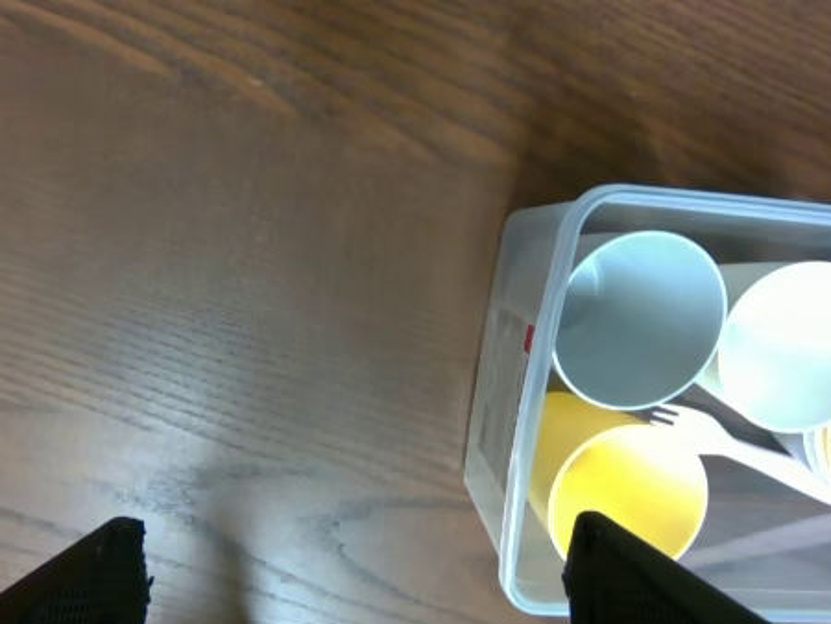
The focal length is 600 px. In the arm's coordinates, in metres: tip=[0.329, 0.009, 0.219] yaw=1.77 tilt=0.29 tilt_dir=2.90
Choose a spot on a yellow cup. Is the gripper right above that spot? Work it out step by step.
Yellow cup: at (617, 468)
Going straight down, the gripper lands at: (288, 310)
Offset right in the image ≈ 0.147 m
Offset up in the image ≈ -0.061 m
Image right, in the arm's axes = (cos(yaw), sin(yaw)) = (cos(1.77), sin(1.77)) = (-0.198, 0.980)
Image up, in the arm's axes = (-sin(yaw), cos(yaw)) = (-0.980, -0.198)
Move = offset right · image right + offset up · image up = 0.147 · (-0.198, 0.980) + (-0.061) · (-0.980, -0.198) = (0.031, 0.156) m
Goal = tip + move = (0.329, 0.009) + (0.031, 0.156) = (0.360, 0.165) m
Length of the move = √(0.031² + 0.156²) = 0.159 m
Lined up (within 0.02 m)? 0.159 ≥ 0.02, so no
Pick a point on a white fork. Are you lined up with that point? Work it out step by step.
White fork: at (715, 444)
Going straight down, the gripper lands at: (288, 310)
Offset right in the image ≈ 0.257 m
Offset up in the image ≈ -0.082 m
Image right, in the arm's axes = (cos(yaw), sin(yaw)) = (cos(1.77), sin(1.77)) = (-0.198, 0.980)
Image up, in the arm's axes = (-sin(yaw), cos(yaw)) = (-0.980, -0.198)
Move = offset right · image right + offset up · image up = 0.257 · (-0.198, 0.980) + (-0.082) · (-0.980, -0.198) = (0.029, 0.268) m
Goal = tip + move = (0.329, 0.009) + (0.029, 0.268) = (0.358, 0.277) m
Length of the move = √(0.029² + 0.268²) = 0.270 m
Lined up (within 0.02 m)? 0.270 ≥ 0.02, so no
